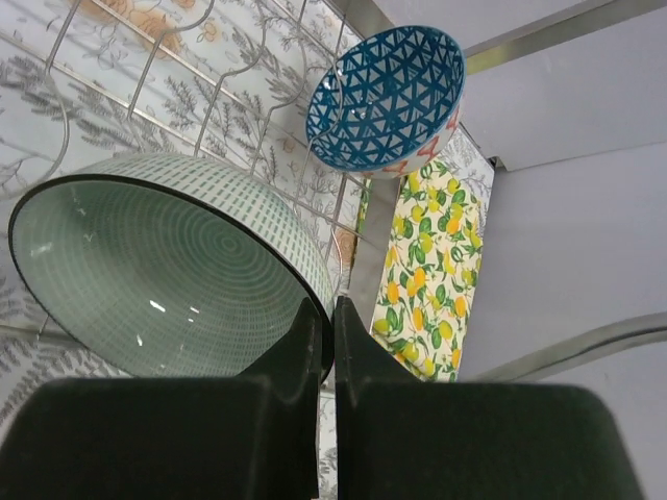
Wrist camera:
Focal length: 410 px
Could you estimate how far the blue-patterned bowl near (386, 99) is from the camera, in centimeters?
About 32.6 centimeters.
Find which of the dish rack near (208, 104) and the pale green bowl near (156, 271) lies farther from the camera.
The dish rack is further.
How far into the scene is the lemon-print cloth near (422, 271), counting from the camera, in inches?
The camera is 17.4 inches from the lemon-print cloth near (422, 271).
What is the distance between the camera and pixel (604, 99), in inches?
19.2 inches, roughly.
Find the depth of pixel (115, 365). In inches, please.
Around 6.4 inches.
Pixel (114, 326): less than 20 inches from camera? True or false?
true
